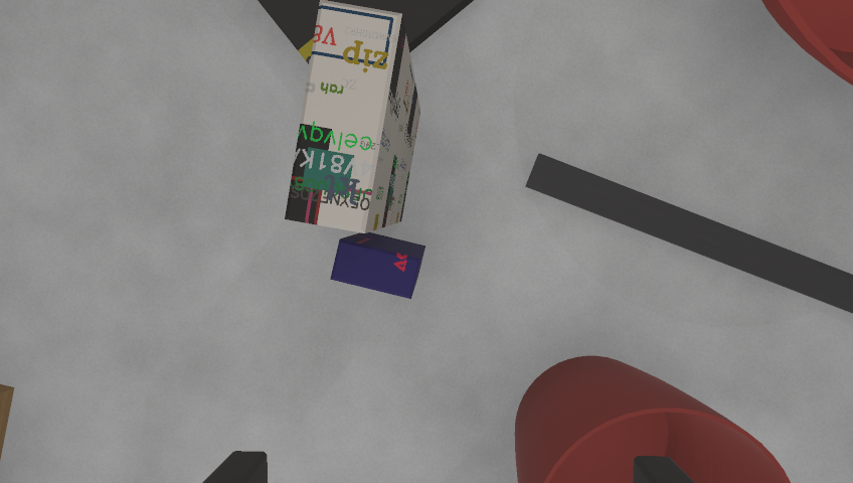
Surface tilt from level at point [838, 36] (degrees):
0
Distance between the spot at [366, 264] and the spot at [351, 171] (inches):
2
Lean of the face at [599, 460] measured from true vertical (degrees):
90
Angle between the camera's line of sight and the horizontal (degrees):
87
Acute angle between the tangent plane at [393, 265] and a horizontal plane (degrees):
0
